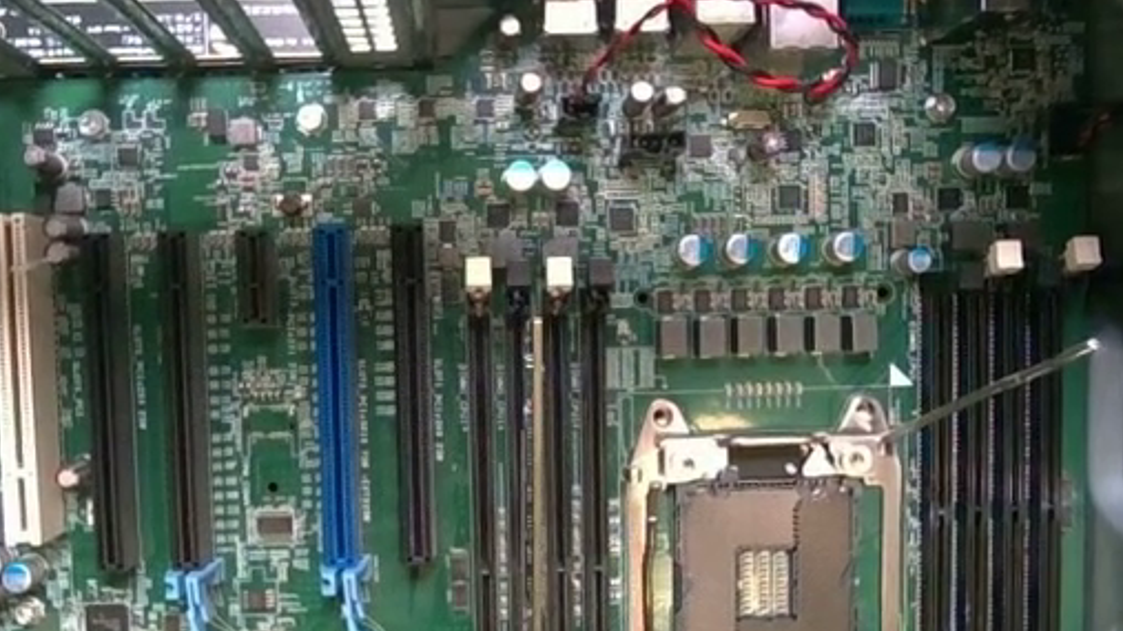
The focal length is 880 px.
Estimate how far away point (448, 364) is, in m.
0.238
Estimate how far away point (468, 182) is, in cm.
23.7
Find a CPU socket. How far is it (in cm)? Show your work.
Pixel: (767, 578)
Endpoints: (628, 587), (900, 584)
Apparent size = √((900 - 628)² + (587 - 584)²) = 272 px
Actual size ≈ 7.7 cm
Depth = focal length · actual size / apparent size = 880 · 7.7 / 272 = 24.9 cm
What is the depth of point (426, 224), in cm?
23.7
